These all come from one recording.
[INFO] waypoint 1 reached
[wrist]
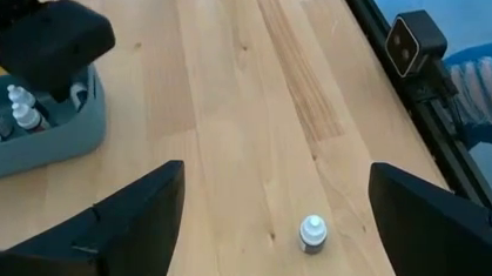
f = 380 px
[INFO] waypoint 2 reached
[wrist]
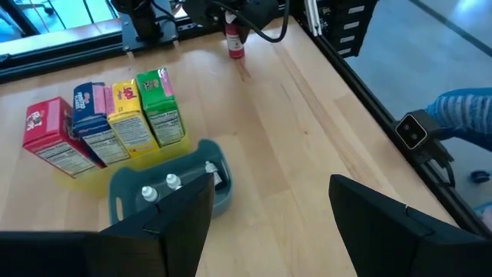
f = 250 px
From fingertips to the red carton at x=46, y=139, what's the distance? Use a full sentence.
From the fingertips, the distance to the red carton at x=46, y=139 comes to 30.9 cm.
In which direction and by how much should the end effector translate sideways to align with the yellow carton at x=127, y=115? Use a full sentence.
The arm's lateral step to align the jaws with the yellow carton at x=127, y=115 is 15.8 cm to the left.
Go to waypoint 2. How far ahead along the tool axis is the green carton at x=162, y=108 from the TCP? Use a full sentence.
The fingertips would draw level with the green carton at x=162, y=108 after a forward move of 21.3 cm.
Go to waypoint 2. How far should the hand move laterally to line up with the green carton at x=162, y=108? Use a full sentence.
For the fingers to line up with the green carton at x=162, y=108, the hand should shift 12.0 cm to the left.
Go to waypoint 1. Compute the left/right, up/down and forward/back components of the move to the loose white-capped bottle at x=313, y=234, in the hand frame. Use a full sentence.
The hand-frame displacement from the fingertips to the loose white-capped bottle at x=313, y=234 is 3.8 cm to the right, 10.8 cm down and 11.4 cm forward.
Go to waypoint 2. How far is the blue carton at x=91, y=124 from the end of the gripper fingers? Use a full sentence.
The distance from the fingertips to the blue carton at x=91, y=124 is 27.7 cm.
